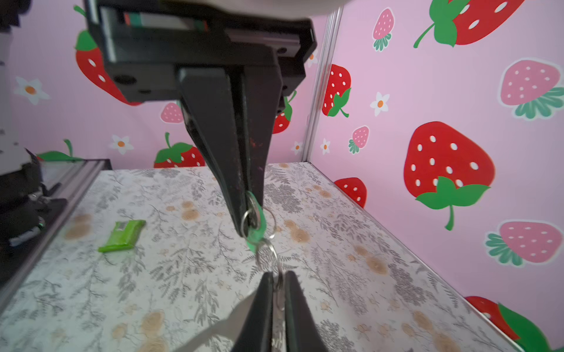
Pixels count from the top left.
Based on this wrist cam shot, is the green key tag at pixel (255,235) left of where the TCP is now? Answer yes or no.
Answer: yes
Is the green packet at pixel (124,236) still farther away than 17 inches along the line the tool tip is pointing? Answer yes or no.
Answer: no
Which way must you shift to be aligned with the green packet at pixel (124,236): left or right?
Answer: left
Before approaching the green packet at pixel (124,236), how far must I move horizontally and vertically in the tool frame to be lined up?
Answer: left by 11.5 inches, down by 7.4 inches
